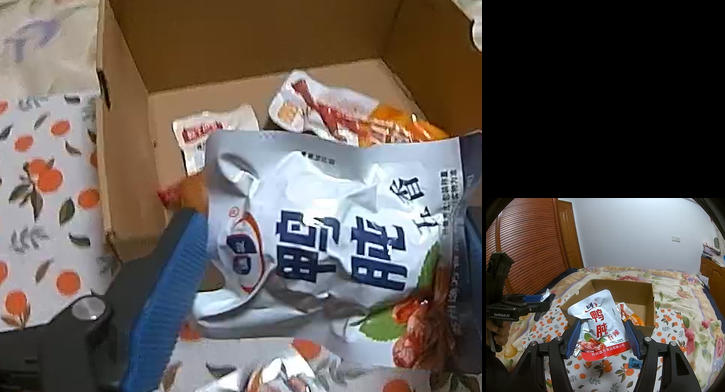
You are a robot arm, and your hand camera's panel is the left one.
(1) If you measured from the camera, would pixel (46, 314) or the orange packet at (365, 120) be closer?
Solution: pixel (46, 314)
(2) From where this photo was taken, how far away is pixel (431, 54), in cm?
Solution: 40.0
(3) Please compute the straight-line distance between the orange packet at (365, 120) and pixel (372, 370). Report lengths in cm.
Solution: 22.5
